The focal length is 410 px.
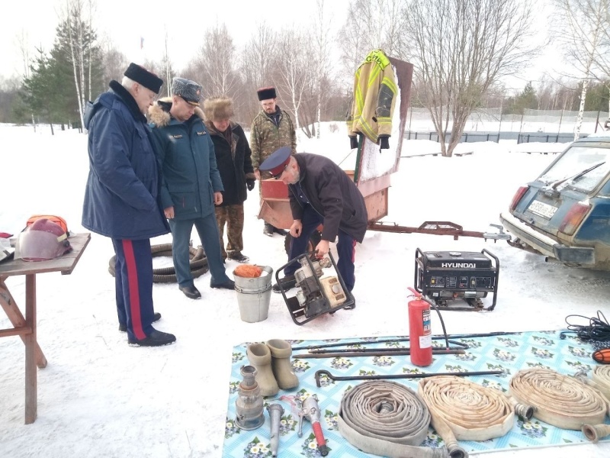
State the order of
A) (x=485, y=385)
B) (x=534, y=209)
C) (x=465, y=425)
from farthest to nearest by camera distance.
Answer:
(x=534, y=209)
(x=485, y=385)
(x=465, y=425)

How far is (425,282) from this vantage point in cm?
377

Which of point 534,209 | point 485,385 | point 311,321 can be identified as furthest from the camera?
point 534,209

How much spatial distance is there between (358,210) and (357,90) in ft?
5.54

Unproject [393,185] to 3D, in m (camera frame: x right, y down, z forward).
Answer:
(2.11, -1.04, 9.71)

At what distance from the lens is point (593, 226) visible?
11.9ft

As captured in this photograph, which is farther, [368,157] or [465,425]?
[368,157]

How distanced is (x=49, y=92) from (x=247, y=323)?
32.0 metres

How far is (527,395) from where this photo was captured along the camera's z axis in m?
2.45

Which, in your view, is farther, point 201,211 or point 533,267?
point 533,267

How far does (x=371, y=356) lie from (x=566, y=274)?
291cm

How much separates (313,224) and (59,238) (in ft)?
7.14

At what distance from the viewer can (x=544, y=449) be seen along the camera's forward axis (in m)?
2.12

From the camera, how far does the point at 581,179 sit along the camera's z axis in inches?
157

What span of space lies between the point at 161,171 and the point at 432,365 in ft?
8.39

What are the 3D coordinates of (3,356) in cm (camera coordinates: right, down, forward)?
(-222, 94, 301)

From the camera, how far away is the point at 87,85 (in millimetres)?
28672

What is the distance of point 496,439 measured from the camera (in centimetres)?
220

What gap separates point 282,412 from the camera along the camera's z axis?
239cm

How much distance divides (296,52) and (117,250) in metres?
22.5

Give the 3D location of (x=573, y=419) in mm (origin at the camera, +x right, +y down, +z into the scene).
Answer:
(1475, 1047, 2252)

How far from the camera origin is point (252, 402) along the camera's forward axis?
7.47 feet

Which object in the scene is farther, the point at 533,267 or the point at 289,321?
the point at 533,267
